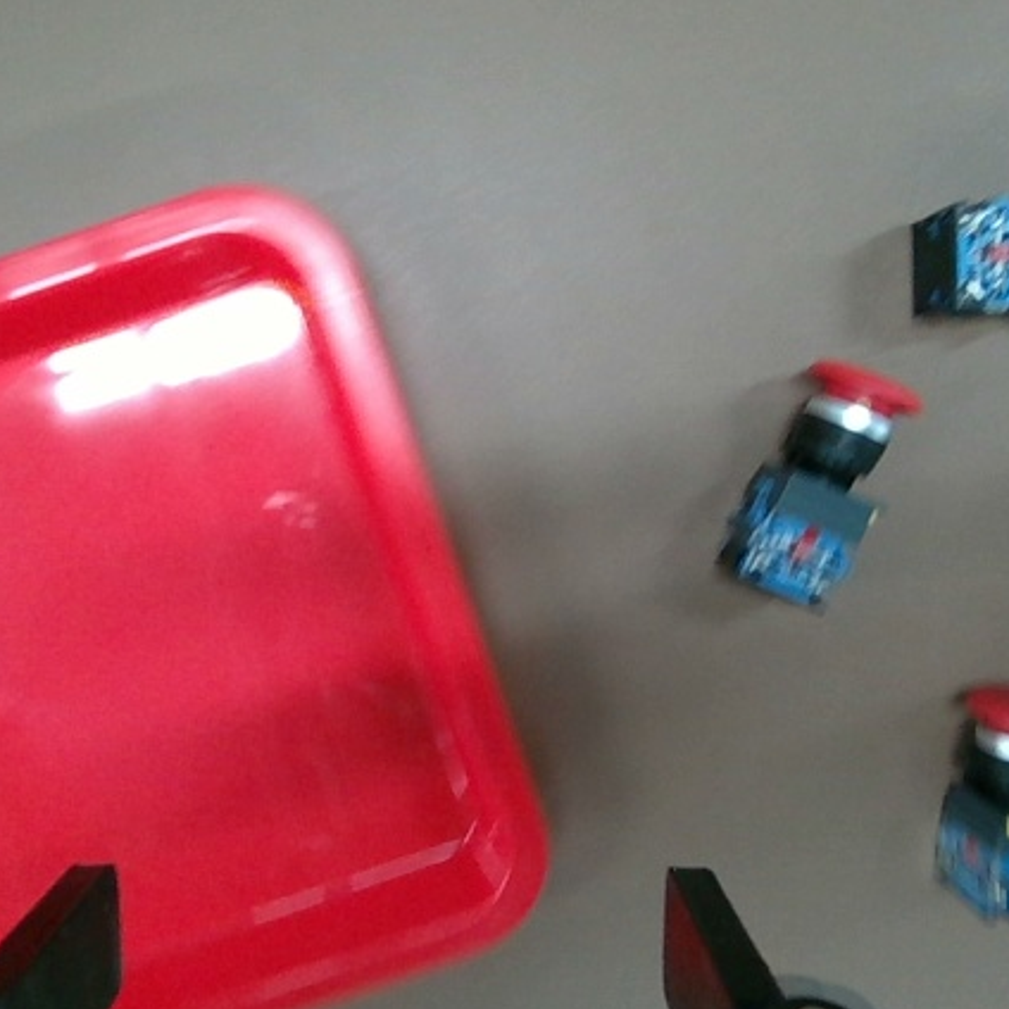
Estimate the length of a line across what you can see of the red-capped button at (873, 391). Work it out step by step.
True size ~ 3.6 cm
Edges: (813, 369), (922, 409)
Apparent size = sqrt((922 - 813)**2 + (409 - 369)**2) = 116 px
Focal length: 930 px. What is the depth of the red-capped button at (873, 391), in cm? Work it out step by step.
Distance from the camera = focal length * true size / apparent size = 930 * 3.6 / 116 = 28.9 cm
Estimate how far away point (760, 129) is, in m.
0.31
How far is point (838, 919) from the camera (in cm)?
35.6
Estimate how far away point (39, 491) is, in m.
0.31
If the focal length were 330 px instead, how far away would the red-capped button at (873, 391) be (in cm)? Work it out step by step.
Distance from the camera = focal length * true size / apparent size = 330 * 3.6 / 116 = 10.2 cm
